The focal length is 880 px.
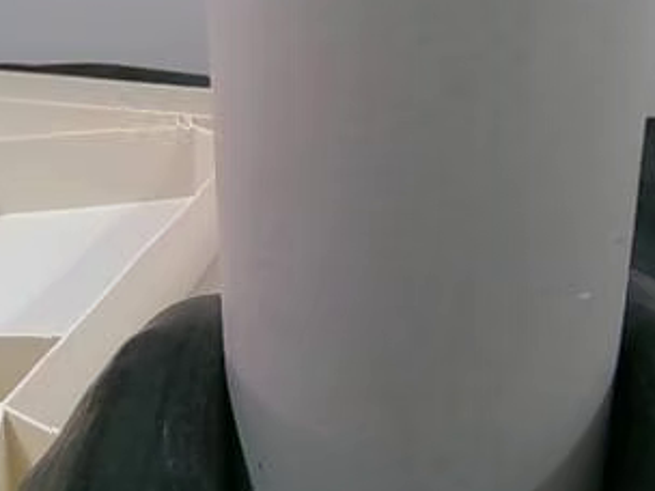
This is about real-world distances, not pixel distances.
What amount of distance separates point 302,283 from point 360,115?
0.52 inches

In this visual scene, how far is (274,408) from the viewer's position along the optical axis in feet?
0.226

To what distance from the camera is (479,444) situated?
0.215ft

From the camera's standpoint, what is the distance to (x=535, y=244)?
0.204 feet

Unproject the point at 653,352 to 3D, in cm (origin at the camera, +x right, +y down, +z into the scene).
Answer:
(2.6, 0.9, 7.0)

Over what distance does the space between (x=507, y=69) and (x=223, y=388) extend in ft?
0.116

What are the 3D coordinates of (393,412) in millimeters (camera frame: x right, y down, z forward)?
(5, 12, 65)

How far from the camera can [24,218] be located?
14.20 inches

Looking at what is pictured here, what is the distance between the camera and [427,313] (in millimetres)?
62

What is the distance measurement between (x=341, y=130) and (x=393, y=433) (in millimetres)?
23

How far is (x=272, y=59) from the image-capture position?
0.062 m

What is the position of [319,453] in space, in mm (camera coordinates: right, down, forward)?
(-1, 16, 68)

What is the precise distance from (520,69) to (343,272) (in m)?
0.019

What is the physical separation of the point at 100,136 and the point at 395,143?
0.326 meters

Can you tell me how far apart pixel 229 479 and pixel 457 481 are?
2.0 centimetres

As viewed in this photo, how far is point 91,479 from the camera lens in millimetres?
61

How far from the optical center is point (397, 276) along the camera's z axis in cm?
6.2

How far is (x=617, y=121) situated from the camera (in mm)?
64
